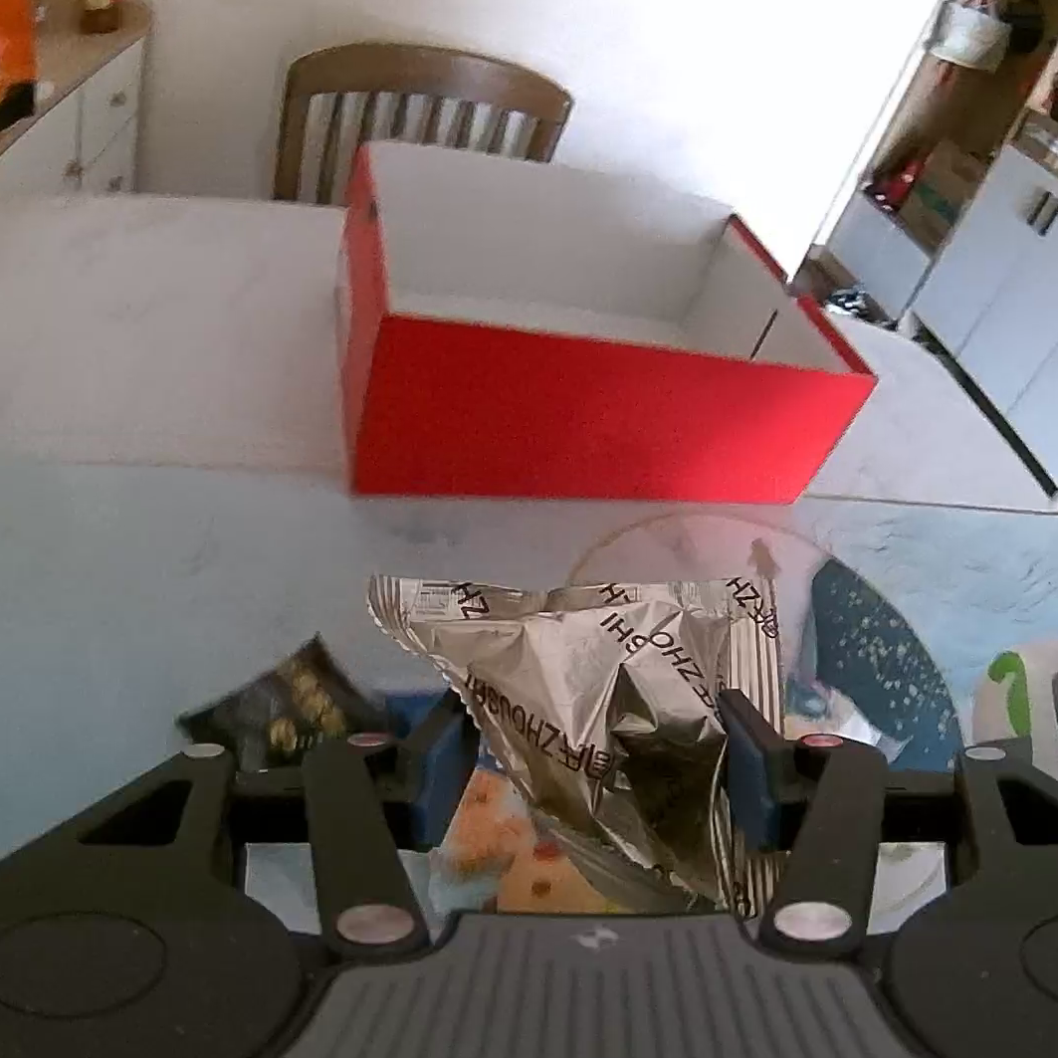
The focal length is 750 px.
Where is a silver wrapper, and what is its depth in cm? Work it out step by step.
Location: (588, 687)
Edge pixels: (573, 857), (574, 586)
Apparent size = √((574 - 573)² + (857 - 586)²) = 271 px
True size ≈ 5.4 cm
Distance = focal length × true size / apparent size = 750 × 5.4 / 271 = 14.9 cm
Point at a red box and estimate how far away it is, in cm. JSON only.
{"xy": [593, 345], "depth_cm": 32.4}
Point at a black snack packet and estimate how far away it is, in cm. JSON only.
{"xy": [301, 700], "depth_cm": 24.6}
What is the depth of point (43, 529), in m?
0.278
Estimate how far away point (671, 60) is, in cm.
107.7
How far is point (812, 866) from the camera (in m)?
0.069
